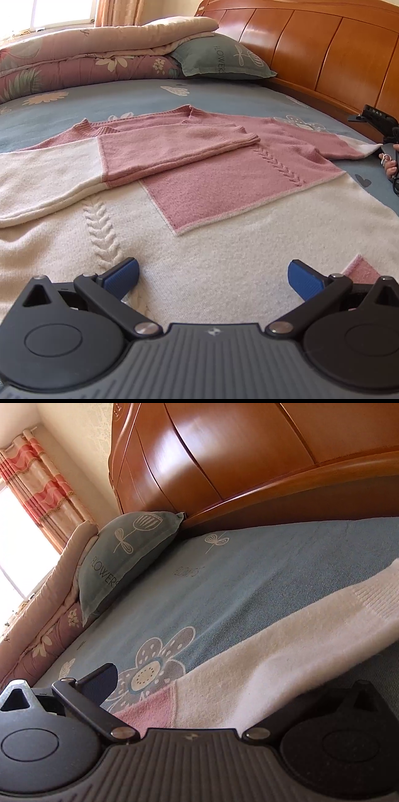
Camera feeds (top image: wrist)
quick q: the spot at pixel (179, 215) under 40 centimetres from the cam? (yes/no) Yes
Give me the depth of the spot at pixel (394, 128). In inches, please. 12.5 inches
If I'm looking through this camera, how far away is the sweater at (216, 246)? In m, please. 0.170 metres
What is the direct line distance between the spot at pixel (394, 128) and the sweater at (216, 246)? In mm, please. 440 millimetres
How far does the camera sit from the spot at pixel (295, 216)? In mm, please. 212 millimetres
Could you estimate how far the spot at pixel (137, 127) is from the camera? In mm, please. 345 millimetres
